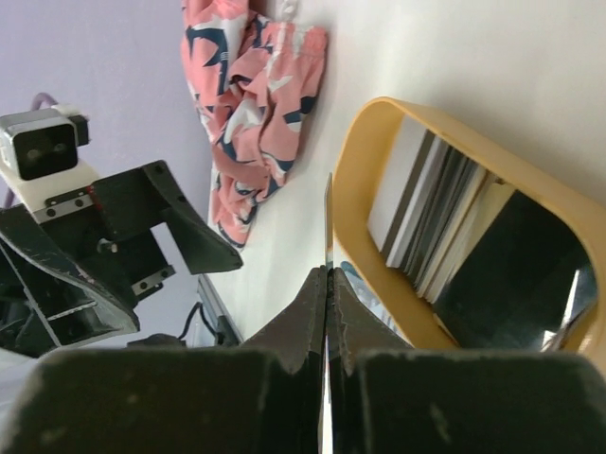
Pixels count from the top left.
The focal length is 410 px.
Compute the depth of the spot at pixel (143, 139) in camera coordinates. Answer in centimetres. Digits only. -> 76.4
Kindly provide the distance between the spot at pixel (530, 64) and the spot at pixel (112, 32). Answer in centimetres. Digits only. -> 69.9
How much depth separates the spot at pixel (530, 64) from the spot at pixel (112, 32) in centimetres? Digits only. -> 50.0
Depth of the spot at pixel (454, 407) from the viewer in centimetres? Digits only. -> 3.0
